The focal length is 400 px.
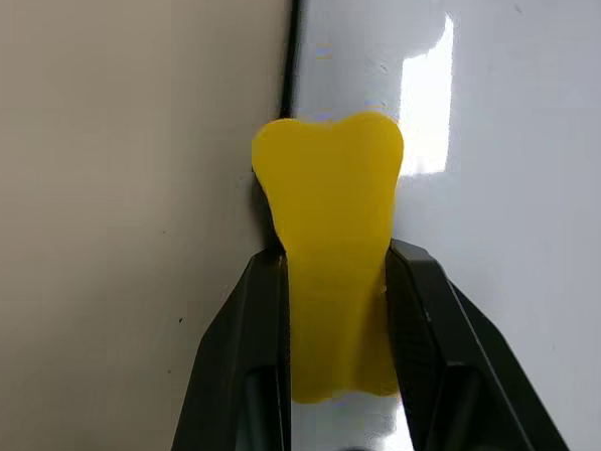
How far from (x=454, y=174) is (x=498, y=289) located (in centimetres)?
3.6

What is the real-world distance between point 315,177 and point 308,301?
0.090 ft

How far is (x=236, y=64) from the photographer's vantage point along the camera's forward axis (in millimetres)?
107

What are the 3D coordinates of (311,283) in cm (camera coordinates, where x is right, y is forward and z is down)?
(0.2, 8.8, 1.3)

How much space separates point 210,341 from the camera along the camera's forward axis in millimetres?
67

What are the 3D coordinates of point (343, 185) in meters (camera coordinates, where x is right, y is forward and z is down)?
(0.010, 0.088, -0.009)

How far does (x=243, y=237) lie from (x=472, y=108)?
76 millimetres

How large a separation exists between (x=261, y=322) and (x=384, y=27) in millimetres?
92

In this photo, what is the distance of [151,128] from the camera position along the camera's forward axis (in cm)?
10.1

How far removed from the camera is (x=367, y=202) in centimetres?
8.8

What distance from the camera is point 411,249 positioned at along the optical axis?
88 millimetres

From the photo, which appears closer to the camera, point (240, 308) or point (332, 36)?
point (240, 308)

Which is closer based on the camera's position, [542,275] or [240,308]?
[240,308]

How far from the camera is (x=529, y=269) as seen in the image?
0.12m

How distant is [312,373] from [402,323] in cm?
2.7

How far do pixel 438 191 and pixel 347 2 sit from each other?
0.199 feet

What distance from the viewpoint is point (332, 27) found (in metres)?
0.11

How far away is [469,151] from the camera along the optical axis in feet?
0.38

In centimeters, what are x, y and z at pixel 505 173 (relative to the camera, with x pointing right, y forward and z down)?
(6.0, 11.6, -1.5)

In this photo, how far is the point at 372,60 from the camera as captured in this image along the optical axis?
114mm
